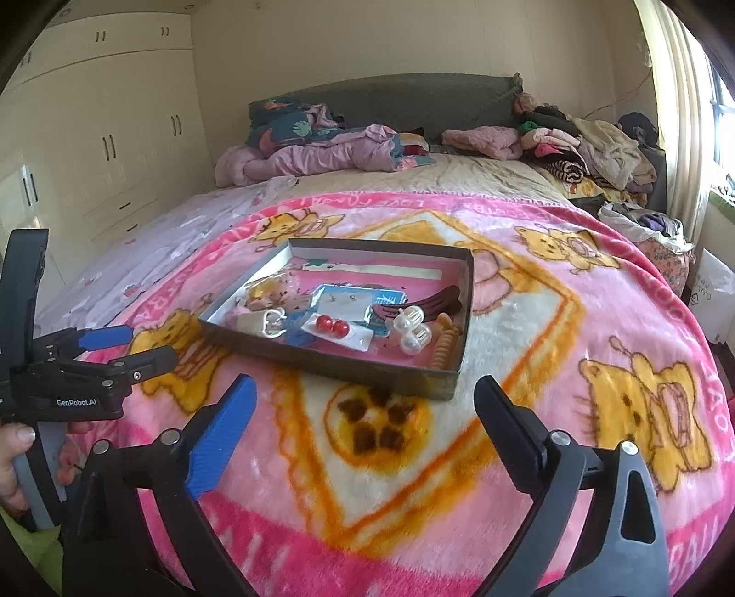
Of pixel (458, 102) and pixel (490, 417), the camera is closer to pixel (490, 417).
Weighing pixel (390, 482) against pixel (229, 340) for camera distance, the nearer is pixel (390, 482).
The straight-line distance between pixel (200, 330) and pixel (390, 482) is 0.31 m.
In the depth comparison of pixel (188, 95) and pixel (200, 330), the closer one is pixel (200, 330).
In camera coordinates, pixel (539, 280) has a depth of 0.36 m.
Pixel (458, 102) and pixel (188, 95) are 2.52 m apart.
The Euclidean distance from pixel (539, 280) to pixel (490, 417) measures 0.34 m.
